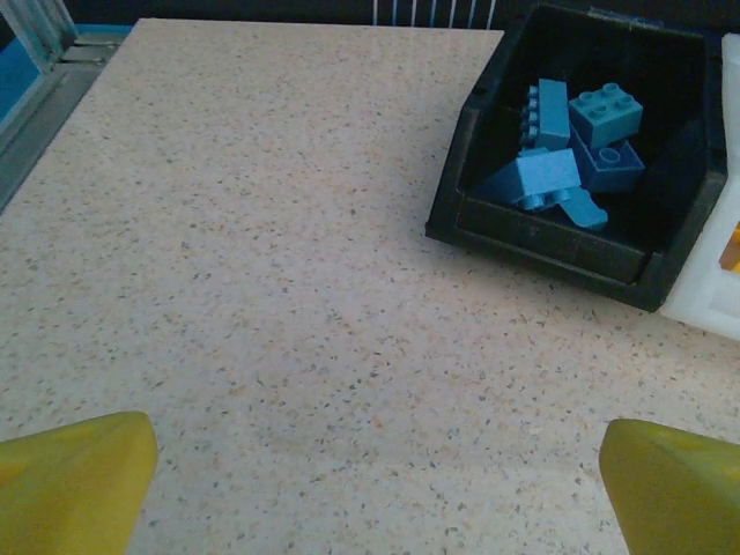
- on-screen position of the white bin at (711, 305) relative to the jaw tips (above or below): above
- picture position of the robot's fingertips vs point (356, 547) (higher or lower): higher
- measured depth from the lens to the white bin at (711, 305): 20.3cm
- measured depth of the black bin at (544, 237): 22.4cm
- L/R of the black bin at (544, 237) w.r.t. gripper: right
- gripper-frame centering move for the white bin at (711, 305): right: 15.3cm, then down: 3.1cm
